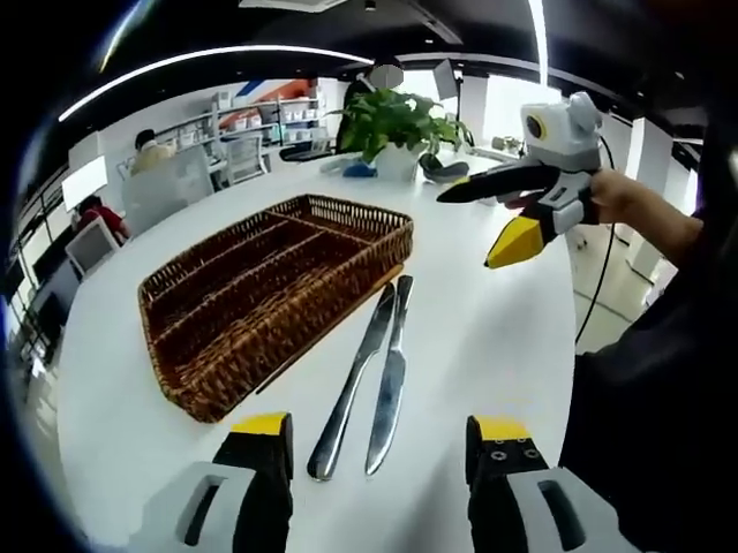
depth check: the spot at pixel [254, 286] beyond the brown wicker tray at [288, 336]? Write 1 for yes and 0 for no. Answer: 1
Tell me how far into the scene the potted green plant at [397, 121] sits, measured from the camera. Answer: Estimated at 53.1 centimetres.
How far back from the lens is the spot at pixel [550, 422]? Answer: Around 15.5 centimetres.
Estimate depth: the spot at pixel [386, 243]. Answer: About 28.3 centimetres from the camera.
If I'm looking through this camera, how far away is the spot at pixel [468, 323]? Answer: Estimated at 24.9 centimetres.
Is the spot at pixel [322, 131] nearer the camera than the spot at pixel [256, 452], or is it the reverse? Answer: The nearer one is the spot at pixel [256, 452].
